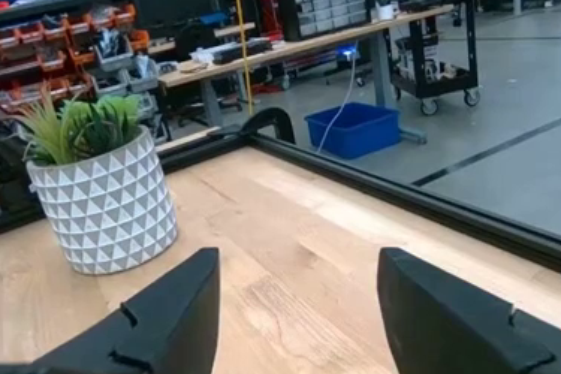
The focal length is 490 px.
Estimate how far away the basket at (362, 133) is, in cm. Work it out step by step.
True size ~ 51.6 cm
Edges: (312, 141), (397, 118)
Apparent size = sqrt((397 - 312)**2 + (141 - 118)**2) = 88 px
Distance = focal length * true size / apparent size = 490 * 51.6 / 88 = 287.3 cm
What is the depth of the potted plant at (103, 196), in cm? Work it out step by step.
True size ~ 17.6 cm
Edges: (73, 101), (126, 268)
Apparent size = sqrt((126 - 73)**2 + (268 - 101)**2) = 175 px
Distance = focal length * true size / apparent size = 490 * 17.6 / 175 = 49.3 cm
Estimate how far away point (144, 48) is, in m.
2.189
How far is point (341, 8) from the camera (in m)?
2.564
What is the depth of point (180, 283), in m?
0.085
